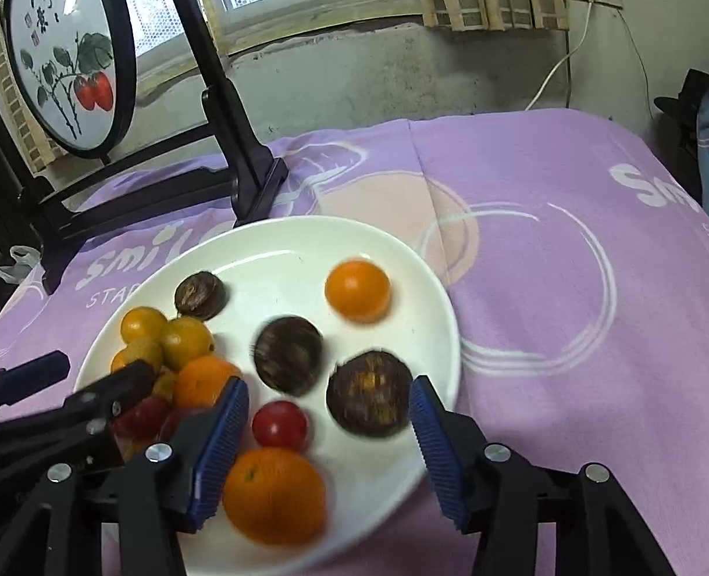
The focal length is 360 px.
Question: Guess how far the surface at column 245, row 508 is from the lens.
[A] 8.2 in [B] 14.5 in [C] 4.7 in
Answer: C

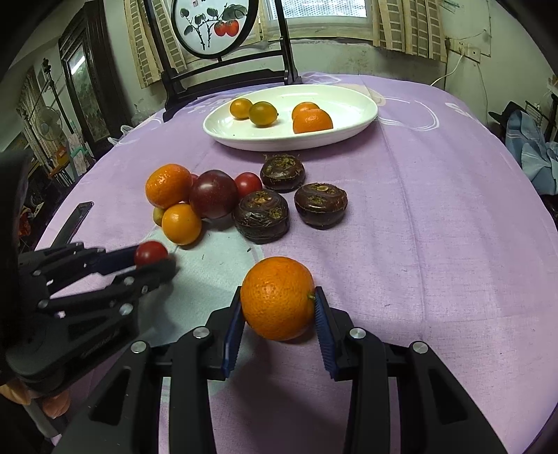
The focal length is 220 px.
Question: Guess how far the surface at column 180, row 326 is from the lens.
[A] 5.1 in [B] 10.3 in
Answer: A

